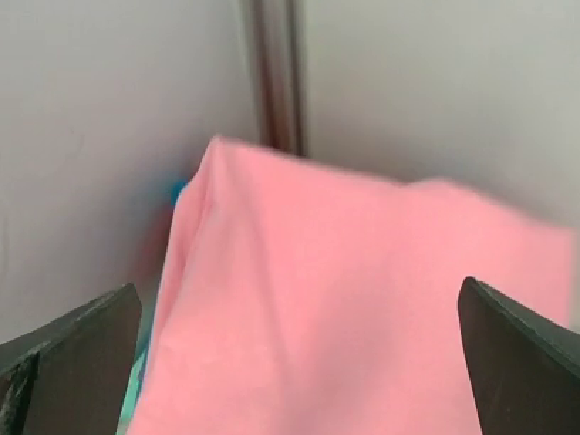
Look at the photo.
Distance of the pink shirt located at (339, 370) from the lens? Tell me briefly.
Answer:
Its depth is about 296 mm.
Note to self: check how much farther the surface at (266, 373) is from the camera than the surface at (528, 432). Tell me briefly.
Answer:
Just about 193 mm.
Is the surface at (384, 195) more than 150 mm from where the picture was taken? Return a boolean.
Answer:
true
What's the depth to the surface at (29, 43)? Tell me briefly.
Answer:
It's roughly 225 mm from the lens.
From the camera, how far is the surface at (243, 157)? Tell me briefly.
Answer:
The depth is 320 mm.
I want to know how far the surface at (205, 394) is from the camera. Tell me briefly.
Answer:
It's roughly 292 mm from the lens.
